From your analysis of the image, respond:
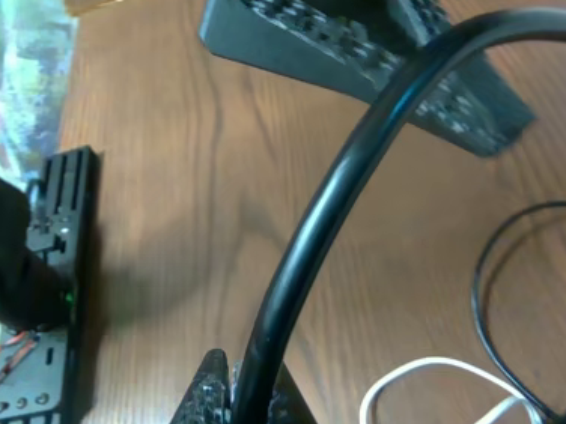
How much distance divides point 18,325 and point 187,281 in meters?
0.146

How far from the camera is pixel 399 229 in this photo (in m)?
0.430

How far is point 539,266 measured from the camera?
389mm

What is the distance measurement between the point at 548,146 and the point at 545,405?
226 millimetres

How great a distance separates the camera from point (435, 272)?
40.1 cm

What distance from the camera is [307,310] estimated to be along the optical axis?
0.401 m

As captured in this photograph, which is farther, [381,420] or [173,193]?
[173,193]

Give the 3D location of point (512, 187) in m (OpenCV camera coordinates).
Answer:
(0.192, -0.021, 0.433)

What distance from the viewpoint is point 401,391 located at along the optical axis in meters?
0.353

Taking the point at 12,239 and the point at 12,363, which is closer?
the point at 12,239

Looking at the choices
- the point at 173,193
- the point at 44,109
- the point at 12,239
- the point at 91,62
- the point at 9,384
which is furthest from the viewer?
the point at 44,109

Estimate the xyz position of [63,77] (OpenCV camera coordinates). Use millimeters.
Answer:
(-411, -254, 879)

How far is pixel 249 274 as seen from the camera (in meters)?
0.431

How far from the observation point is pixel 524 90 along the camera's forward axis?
0.493m

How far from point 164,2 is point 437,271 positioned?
23.03 inches

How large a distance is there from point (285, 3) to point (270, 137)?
0.396 m

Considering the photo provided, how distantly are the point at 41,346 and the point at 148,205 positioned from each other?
0.574ft

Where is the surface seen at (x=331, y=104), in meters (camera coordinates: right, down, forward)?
(0.051, -0.115, 0.534)

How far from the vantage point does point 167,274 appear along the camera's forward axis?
1.463 ft

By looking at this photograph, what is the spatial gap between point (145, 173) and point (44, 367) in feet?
0.756

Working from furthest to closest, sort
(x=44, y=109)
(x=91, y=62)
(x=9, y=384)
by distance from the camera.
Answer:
(x=44, y=109), (x=91, y=62), (x=9, y=384)

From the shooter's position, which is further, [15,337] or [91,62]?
[91,62]

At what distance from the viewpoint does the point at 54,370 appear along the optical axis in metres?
0.378
